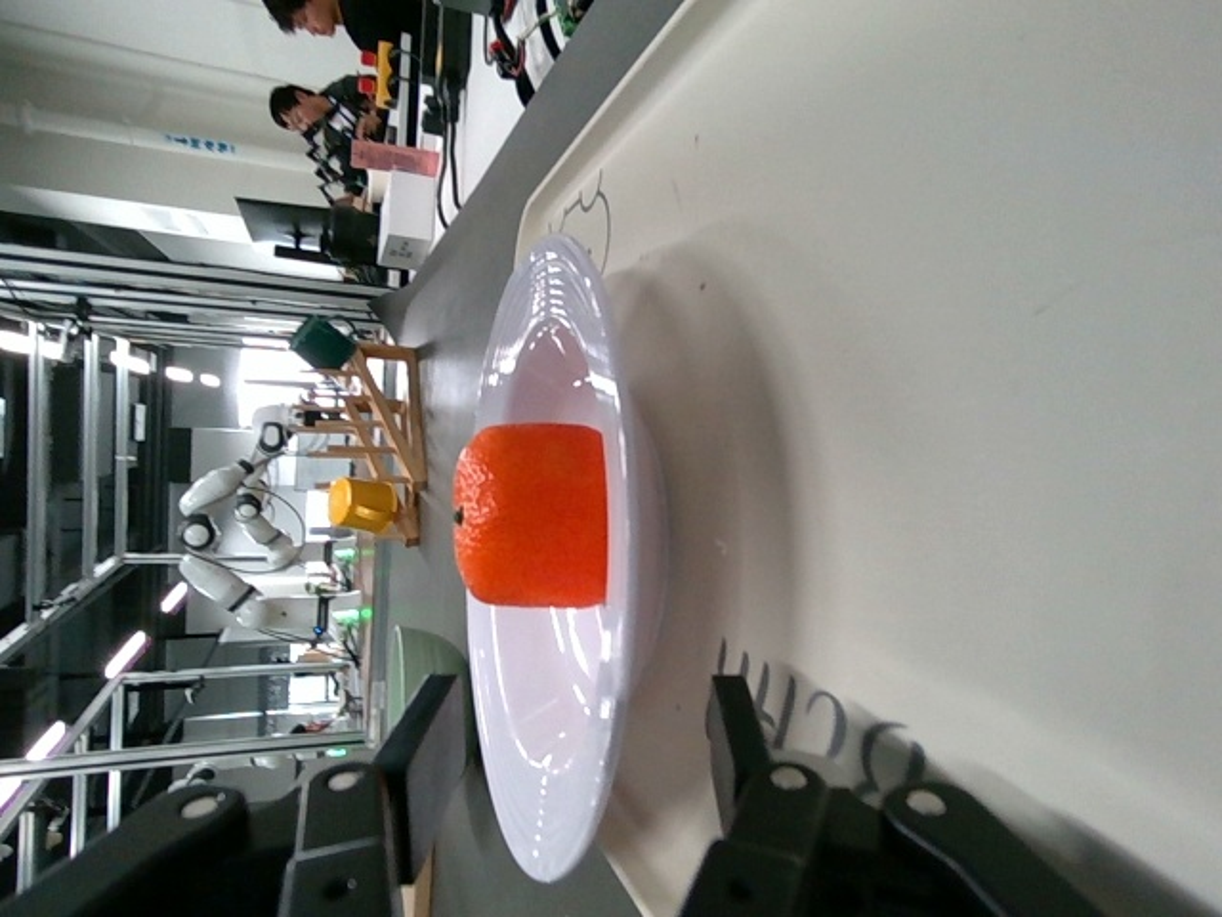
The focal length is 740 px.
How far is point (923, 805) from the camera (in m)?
0.104
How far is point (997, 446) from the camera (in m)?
0.118
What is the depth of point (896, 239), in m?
0.144
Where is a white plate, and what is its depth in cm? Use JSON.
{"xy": [554, 669], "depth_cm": 30.3}
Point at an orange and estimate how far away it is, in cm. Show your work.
Pixel: (527, 478)
Opposite edges: (530, 425), (530, 604)
Apparent size = 604 - 425 = 179 px
Real size ≈ 5.8 cm
Distance = focal length × real size / apparent size = 740 × 5.8 / 179 = 24.0 cm
